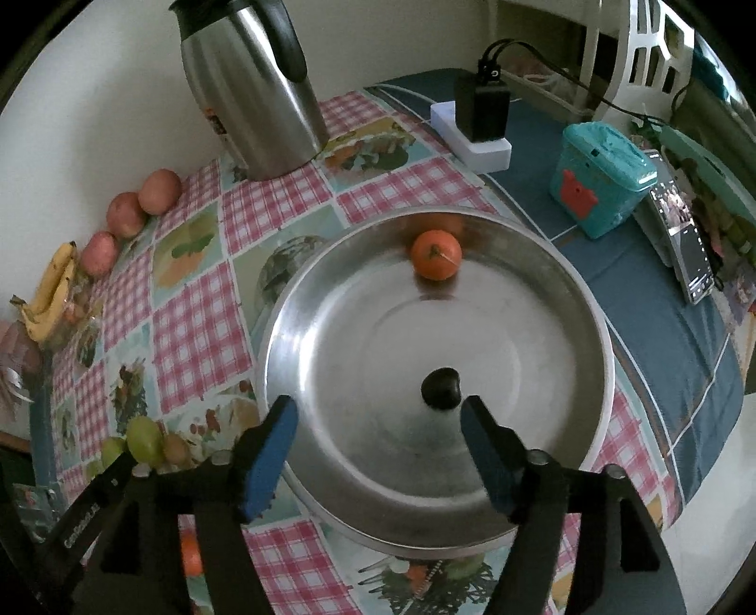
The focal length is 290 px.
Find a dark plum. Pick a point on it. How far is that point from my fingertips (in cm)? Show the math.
Where the fingertips would meet: pixel (379, 405), depth ≈ 12.9 cm
Dark plum: pixel (441, 387), depth ≈ 17.1 cm
Ahead = object depth − fingertip depth = 17.1 − 12.9 = 4.2 cm
Right of the fingertips ≈ 3.8 cm
Down from the fingertips ≈ 0.1 cm
Straight-line distance = √(ahead² + right² + down²) = √(4.2² + 3.8² + 0.1²) = 5.7 cm
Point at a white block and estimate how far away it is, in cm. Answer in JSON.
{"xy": [490, 155], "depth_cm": 23.5}
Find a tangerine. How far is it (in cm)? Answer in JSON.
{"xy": [436, 254], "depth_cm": 19.2}
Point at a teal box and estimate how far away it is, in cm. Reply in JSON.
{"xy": [600, 178], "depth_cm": 15.4}
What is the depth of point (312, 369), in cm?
20.7
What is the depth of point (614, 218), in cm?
17.4
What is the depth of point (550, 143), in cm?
26.2
